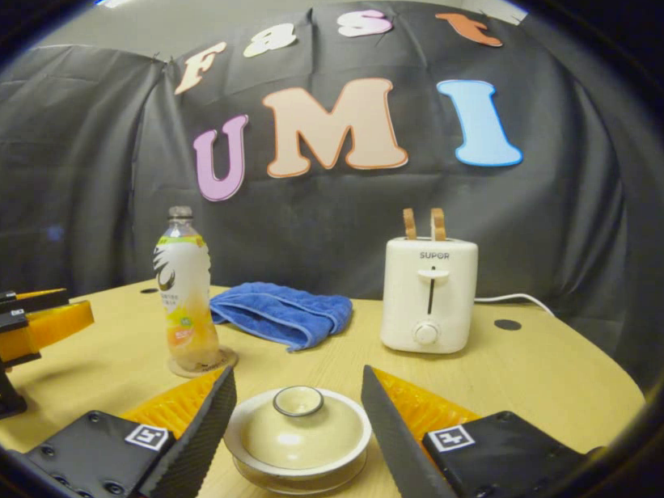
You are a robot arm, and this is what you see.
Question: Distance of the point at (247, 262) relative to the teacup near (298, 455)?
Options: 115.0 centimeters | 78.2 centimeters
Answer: 78.2 centimeters

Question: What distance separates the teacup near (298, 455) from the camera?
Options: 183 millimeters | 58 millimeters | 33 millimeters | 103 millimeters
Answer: 103 millimeters

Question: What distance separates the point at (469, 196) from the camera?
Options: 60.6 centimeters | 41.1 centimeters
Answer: 60.6 centimeters

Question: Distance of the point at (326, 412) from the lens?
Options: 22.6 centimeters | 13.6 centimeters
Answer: 13.6 centimeters

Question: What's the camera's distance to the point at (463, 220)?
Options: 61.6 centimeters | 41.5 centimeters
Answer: 61.6 centimeters

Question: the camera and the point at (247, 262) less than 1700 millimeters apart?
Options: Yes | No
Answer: Yes

